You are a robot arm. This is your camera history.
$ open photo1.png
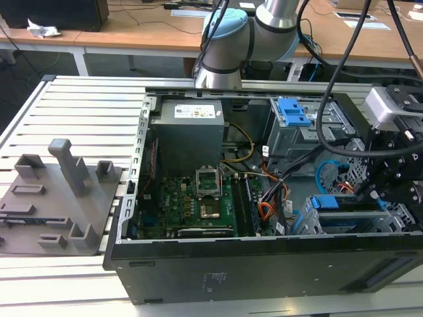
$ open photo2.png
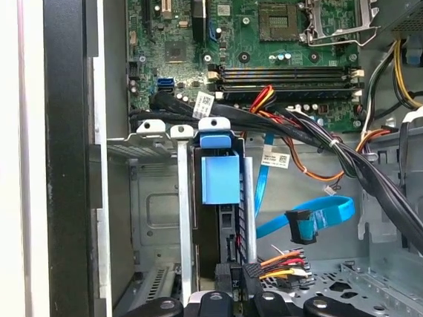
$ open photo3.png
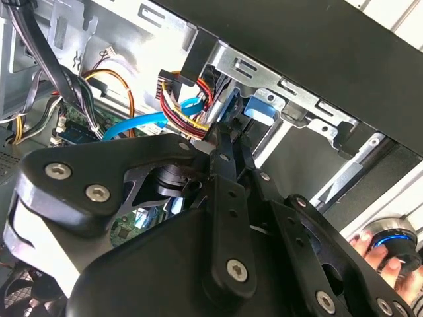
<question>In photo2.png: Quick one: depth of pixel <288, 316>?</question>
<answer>9.8 cm.</answer>
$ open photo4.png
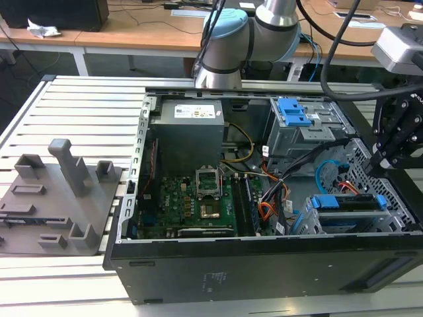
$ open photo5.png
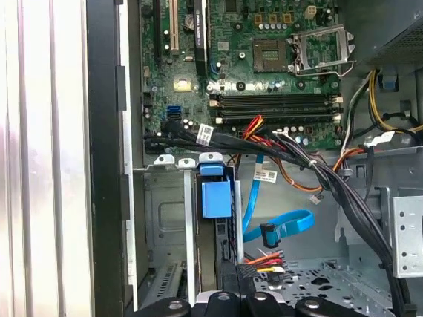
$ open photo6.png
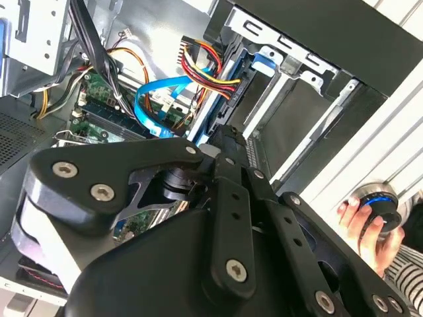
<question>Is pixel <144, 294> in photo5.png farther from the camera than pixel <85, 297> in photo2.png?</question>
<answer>Yes.</answer>
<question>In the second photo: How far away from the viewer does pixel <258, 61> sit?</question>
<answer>30.9 cm.</answer>
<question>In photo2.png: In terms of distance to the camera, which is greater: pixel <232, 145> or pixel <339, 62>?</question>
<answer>Pixel <339, 62>.</answer>
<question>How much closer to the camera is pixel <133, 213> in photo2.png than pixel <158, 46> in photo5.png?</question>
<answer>5.1 cm.</answer>
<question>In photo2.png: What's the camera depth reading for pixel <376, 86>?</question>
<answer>31.1 cm.</answer>
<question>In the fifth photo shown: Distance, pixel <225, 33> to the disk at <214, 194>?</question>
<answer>23.7 cm.</answer>
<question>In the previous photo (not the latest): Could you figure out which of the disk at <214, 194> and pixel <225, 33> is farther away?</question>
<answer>Pixel <225, 33>.</answer>
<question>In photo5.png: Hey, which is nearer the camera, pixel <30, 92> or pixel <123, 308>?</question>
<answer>Pixel <123, 308>.</answer>
